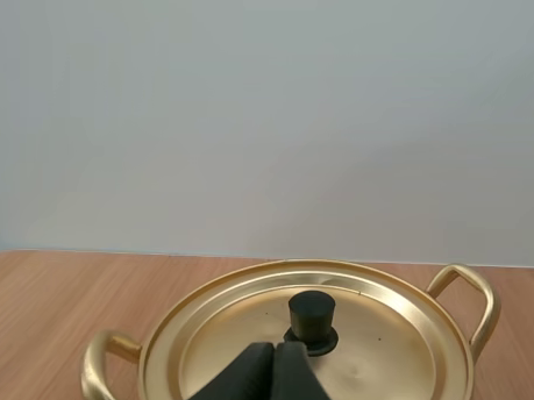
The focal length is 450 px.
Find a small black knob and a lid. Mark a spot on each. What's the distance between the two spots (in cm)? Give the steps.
Small black knob: at (311, 306), depth ≈ 22.1 cm
Lid: at (396, 369), depth ≈ 22.2 cm
Gap across the image ≈ 5.2 cm
Depth gap = 22.2 − 22.1 = 0.1 cm
Total distance = √(gap across the image² + depth gap²) = √(5.2² + 0.1²) = 5.2 cm
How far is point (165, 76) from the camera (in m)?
0.363
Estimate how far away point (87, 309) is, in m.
0.370
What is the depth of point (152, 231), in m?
0.437
